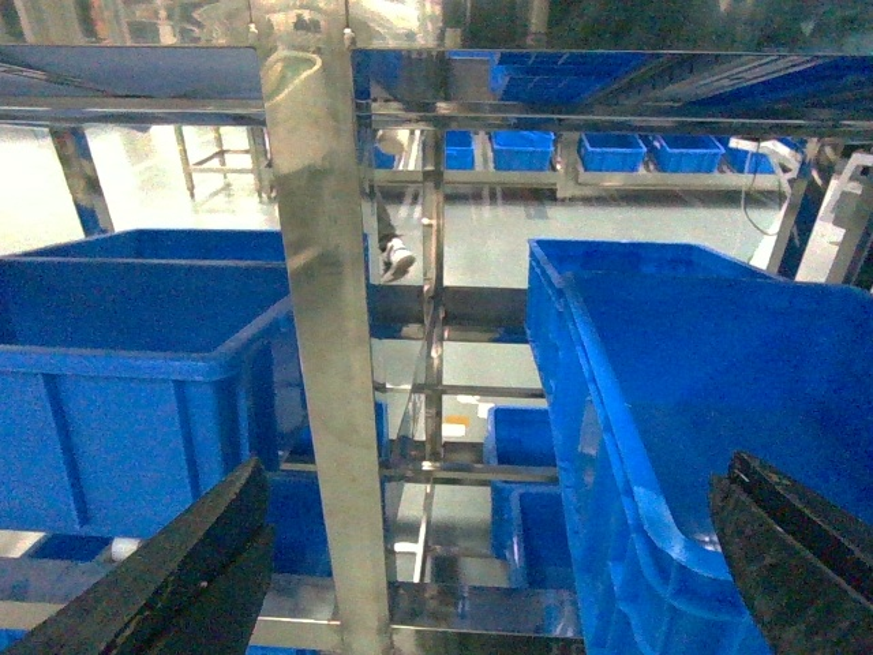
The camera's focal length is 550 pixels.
the deep dark-blue crate at pixel (138, 382) horizontal offset from tool tip ... left by 23.7 cm
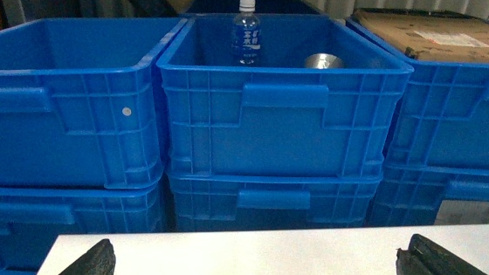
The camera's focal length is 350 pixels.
the deep dark-blue crate at pixel (216, 202) horizontal offset from tool tip ... left by 2.9 cm
